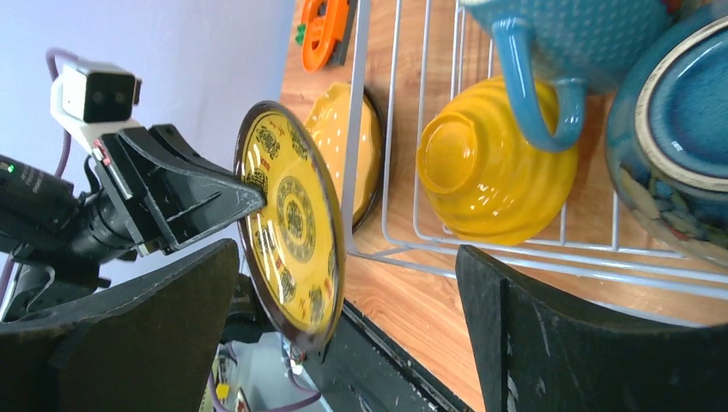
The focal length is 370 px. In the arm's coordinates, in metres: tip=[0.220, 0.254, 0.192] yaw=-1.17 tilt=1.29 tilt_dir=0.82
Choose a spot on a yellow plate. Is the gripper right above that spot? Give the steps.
Yellow plate: pixel (292, 236)
Going straight down, the gripper lands at: (564, 258)
Gap right in the picture ≈ -0.100 m
Gap up in the picture ≈ 0.015 m
Picture right, in the arm's axes = (cos(yaw), sin(yaw)) = (cos(-1.17), sin(-1.17)) = (0.390, -0.921)
Picture up, in the arm's axes = (-sin(yaw), cos(yaw)) = (0.921, 0.390)
Move = gap right * picture right + gap up * picture up = -0.100 * (0.390, -0.921) + 0.015 * (0.921, 0.390) = (-0.025, 0.098) m
New position = tip + move = (0.220, 0.254) + (-0.025, 0.098) = (0.195, 0.352) m
Distance to move = sqrt((-0.025)^2 + 0.098^2) = 0.101 m
Lined up (within 0.02 m)? 0.101 >= 0.02, so no
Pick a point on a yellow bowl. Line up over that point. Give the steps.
Yellow bowl: pixel (496, 184)
Going straight down, the gripper lands at: (564, 258)
Gap right in the picture ≈ -0.007 m
Gap up in the picture ≈ 0.044 m
Picture right, in the arm's axes = (cos(yaw), sin(yaw)) = (cos(-1.17), sin(-1.17)) = (0.390, -0.921)
Picture up, in the arm's axes = (-sin(yaw), cos(yaw)) = (0.921, 0.390)
Move = gap right * picture right + gap up * picture up = -0.007 * (0.390, -0.921) + 0.044 * (0.921, 0.390) = (0.038, 0.024) m
New position = tip + move = (0.220, 0.254) + (0.038, 0.024) = (0.258, 0.278) m
Distance to move = sqrt(0.038^2 + 0.024^2) = 0.045 m
Lined up before the move (within 0.02 m)? 0.045 >= 0.02, so no
